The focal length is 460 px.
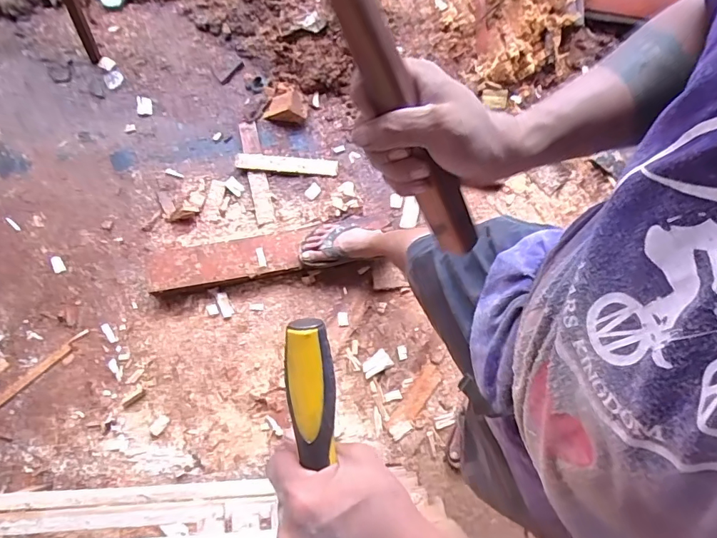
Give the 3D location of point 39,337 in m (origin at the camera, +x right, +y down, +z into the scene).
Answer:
(-0.879, 0.190, 1.258)

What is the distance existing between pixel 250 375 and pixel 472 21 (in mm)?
1161

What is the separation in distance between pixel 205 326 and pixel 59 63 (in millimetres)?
1030

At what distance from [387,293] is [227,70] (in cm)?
86.7

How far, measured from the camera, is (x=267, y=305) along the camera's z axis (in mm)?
1265

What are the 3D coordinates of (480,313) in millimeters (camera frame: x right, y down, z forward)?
(137, 50, 510)

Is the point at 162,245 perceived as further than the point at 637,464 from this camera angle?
Yes

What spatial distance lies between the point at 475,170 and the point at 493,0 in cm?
118.3

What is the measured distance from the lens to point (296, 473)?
0.963 feet

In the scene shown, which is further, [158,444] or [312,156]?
[312,156]

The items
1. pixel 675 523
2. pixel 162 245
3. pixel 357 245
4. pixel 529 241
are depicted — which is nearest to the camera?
pixel 675 523

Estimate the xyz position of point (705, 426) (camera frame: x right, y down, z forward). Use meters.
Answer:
(0.158, 0.072, 0.207)

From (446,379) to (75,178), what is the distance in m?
1.212

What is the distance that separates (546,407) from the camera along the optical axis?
1.077ft

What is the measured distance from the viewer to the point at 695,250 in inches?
8.78

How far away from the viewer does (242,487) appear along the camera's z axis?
3.100 feet

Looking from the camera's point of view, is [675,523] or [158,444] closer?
[675,523]

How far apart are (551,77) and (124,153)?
4.192ft

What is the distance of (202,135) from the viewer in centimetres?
140.7

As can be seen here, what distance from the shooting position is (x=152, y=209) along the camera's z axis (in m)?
1.336

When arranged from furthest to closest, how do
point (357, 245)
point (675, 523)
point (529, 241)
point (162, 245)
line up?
point (162, 245)
point (357, 245)
point (529, 241)
point (675, 523)

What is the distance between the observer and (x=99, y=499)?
91.8 centimetres

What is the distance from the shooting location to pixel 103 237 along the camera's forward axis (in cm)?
131.9
